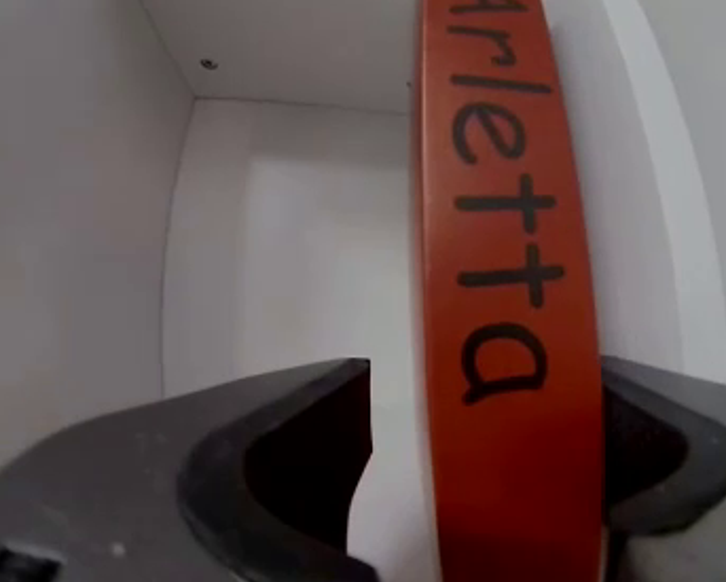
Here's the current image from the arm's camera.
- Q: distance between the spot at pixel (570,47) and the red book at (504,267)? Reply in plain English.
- The straight-line distance between the spot at pixel (570,47) and the red book at (504,267) is 4.5 inches.
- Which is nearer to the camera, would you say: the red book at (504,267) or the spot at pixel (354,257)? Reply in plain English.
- Of the red book at (504,267) and the spot at pixel (354,257), nearest the camera position is the red book at (504,267).
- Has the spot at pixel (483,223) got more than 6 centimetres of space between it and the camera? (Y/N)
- Y
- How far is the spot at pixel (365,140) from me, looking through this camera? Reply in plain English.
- In camera coordinates, the spot at pixel (365,140) has a depth of 12.0 inches.
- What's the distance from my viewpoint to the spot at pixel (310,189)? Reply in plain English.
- From the lens, the spot at pixel (310,189) is about 12.0 inches away.
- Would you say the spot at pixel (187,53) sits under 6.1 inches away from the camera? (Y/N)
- N
